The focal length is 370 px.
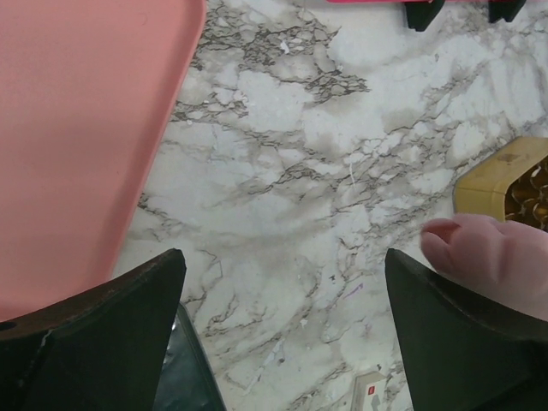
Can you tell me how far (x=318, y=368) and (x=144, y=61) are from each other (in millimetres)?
288

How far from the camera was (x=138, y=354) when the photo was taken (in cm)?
10.9

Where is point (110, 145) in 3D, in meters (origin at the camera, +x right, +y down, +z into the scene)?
(-0.092, -0.034, 0.217)

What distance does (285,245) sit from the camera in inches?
11.70

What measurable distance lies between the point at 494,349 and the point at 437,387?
34mm

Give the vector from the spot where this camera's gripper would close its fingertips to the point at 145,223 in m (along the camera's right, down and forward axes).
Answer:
(-0.083, -0.009, 0.088)

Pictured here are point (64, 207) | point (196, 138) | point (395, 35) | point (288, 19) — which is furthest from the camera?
point (395, 35)

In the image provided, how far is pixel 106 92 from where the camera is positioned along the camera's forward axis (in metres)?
0.212

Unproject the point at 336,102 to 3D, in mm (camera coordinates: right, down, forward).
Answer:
(51, -85, 303)

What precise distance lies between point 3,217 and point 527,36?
57.7 cm

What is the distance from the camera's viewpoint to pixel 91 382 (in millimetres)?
85

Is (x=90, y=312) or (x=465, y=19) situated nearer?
(x=90, y=312)

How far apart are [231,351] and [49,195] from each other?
16.6 cm

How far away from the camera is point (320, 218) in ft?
1.025

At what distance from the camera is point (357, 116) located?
1.042 ft

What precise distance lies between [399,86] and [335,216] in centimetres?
13.8

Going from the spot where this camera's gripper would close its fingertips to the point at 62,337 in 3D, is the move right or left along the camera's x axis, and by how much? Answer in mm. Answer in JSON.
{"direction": "left", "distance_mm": 45}

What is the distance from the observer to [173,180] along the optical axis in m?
0.242

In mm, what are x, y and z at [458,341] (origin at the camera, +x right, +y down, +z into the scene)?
(41, 30, 79)

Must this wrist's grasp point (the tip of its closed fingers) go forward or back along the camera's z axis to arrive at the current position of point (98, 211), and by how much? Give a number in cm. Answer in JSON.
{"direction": "forward", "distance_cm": 7.0}

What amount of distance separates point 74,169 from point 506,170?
16.35 inches

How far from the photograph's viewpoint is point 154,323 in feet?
0.393

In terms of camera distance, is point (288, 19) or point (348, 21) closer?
point (288, 19)

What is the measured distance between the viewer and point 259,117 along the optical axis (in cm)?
26.7

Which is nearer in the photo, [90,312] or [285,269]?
[90,312]

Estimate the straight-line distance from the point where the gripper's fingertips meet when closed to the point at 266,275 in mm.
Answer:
146

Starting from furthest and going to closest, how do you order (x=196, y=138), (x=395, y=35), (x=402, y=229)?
1. (x=402, y=229)
2. (x=395, y=35)
3. (x=196, y=138)
